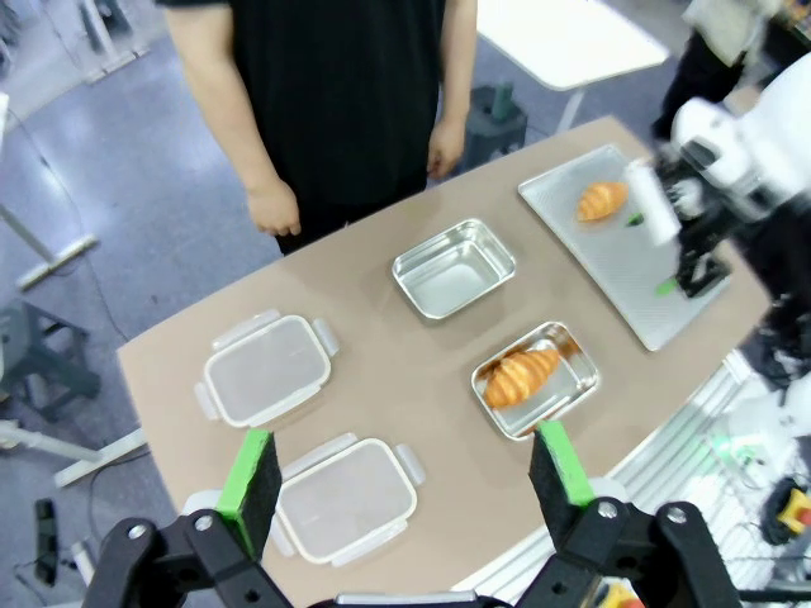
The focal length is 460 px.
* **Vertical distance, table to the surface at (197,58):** 34.1 centimetres
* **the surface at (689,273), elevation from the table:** 32.9 centimetres
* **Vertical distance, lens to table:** 68.3 centimetres
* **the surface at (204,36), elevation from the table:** 37.2 centimetres
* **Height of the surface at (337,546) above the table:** 0.0 centimetres
